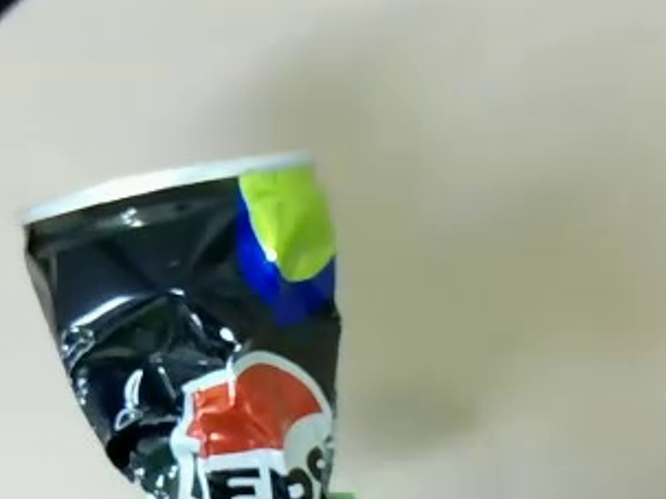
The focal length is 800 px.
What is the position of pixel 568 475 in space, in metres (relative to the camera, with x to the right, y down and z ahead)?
(0.071, 0.064, 0.226)

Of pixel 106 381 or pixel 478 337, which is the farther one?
pixel 478 337

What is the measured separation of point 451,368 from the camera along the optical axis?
0.23m

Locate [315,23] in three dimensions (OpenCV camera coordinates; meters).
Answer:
(-0.003, -0.060, 0.209)

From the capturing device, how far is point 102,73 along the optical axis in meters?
0.22

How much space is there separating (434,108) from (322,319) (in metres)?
0.11

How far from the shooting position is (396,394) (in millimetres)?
230

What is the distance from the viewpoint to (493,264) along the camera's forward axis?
21.7cm

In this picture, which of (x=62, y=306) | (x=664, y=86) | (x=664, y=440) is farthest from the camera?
(x=664, y=440)

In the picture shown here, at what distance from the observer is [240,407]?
0.367ft

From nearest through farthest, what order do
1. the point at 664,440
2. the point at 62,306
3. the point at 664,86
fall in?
1. the point at 62,306
2. the point at 664,86
3. the point at 664,440

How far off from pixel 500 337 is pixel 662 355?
4.7 centimetres

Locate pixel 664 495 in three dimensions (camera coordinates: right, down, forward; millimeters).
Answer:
(102, 70, 222)

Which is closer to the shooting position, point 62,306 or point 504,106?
point 62,306

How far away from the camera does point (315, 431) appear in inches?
4.64

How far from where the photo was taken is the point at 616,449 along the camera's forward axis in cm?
22.2

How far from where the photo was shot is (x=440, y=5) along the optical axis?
20.3 cm

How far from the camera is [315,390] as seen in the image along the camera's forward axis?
11.8 cm

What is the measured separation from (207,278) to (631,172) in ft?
0.45

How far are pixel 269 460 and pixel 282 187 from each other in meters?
0.04

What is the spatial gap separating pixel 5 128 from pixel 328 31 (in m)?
0.10

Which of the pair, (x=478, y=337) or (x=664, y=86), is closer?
(x=664, y=86)
